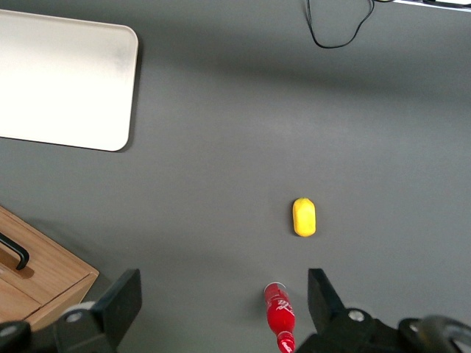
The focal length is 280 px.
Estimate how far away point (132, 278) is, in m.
0.13
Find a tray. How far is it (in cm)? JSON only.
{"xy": [66, 81], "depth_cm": 61.1}
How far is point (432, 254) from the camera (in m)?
0.64
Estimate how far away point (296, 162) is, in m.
0.62
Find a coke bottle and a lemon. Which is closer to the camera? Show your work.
Coke bottle: at (279, 317), depth ~ 51.1 cm
Lemon: at (303, 218), depth ~ 58.8 cm
Depths: 51.1 < 58.8
Closer: coke bottle
